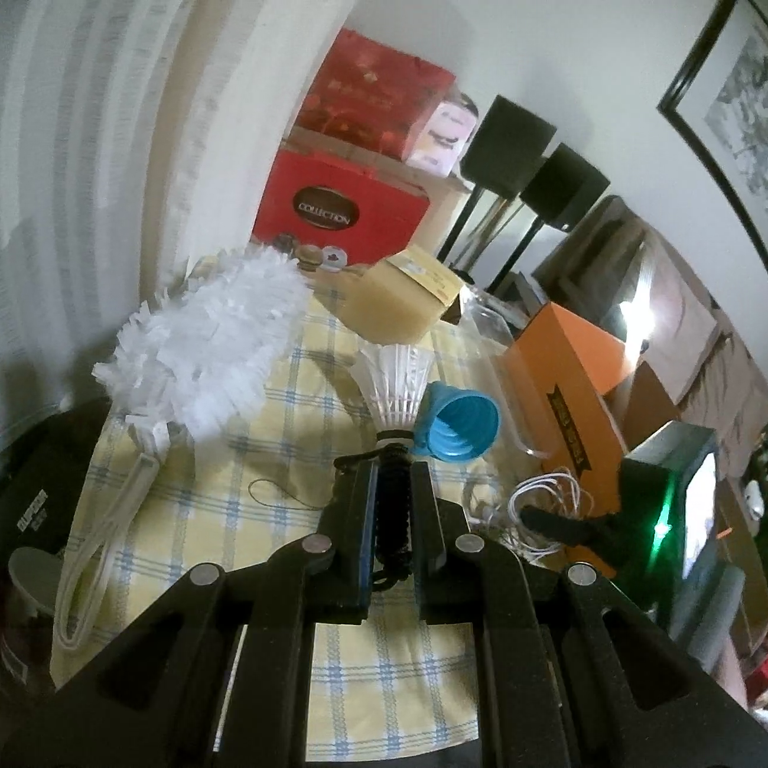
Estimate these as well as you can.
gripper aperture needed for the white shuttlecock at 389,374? 5.0 centimeters
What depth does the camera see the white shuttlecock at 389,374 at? 26.1 centimeters
